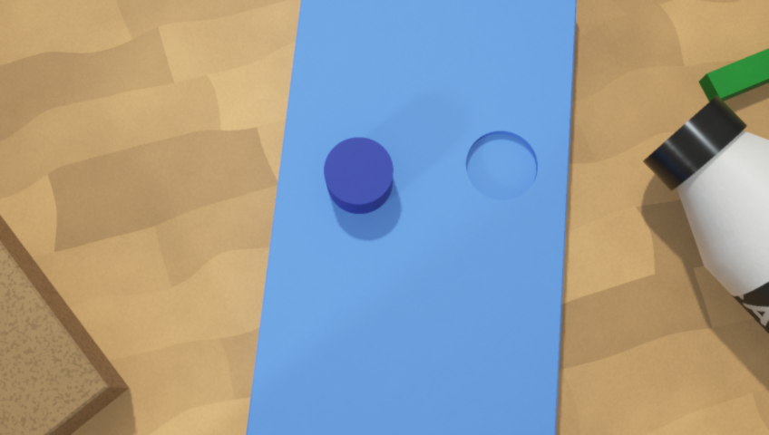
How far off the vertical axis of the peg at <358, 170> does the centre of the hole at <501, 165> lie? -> 4.6 centimetres
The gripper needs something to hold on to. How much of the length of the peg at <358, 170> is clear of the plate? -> 1.4 centimetres
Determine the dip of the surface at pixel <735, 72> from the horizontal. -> 0°
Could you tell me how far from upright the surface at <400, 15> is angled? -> 90°
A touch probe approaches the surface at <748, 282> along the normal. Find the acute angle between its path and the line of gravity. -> 71°
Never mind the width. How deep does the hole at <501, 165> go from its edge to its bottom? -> 0.3 centimetres
